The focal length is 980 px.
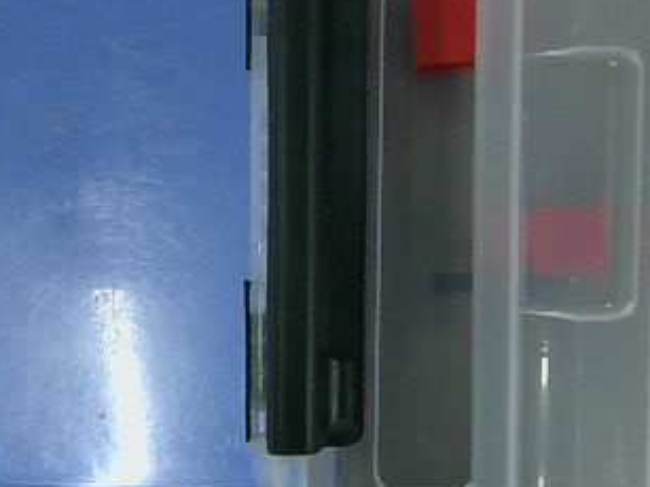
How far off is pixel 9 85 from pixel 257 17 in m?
0.21

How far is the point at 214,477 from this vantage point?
0.48 m

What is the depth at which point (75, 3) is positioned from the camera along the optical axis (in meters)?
0.47

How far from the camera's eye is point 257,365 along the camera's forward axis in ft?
1.06

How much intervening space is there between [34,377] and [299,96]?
249 millimetres

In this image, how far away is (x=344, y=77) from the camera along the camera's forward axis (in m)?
0.31

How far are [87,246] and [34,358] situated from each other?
0.06 metres

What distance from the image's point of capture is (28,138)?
0.48 metres

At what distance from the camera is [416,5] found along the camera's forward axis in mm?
460

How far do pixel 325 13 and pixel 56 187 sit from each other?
0.719 ft

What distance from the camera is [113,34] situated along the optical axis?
0.48 meters

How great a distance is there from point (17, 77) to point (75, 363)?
142 mm

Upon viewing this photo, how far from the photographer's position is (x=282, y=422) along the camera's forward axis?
0.31 m

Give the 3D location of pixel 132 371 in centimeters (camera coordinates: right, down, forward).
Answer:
(-9.5, 6.3, 48.2)

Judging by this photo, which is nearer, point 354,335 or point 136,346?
point 354,335

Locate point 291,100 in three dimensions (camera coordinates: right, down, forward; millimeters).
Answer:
(-11, -44, 307)

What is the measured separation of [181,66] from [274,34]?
0.18m

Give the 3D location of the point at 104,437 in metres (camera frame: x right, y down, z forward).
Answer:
(-0.110, 0.097, 0.484)

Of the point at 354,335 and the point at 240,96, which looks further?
the point at 240,96

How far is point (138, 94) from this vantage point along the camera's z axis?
0.48 m

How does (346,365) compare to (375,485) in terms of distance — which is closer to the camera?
(346,365)
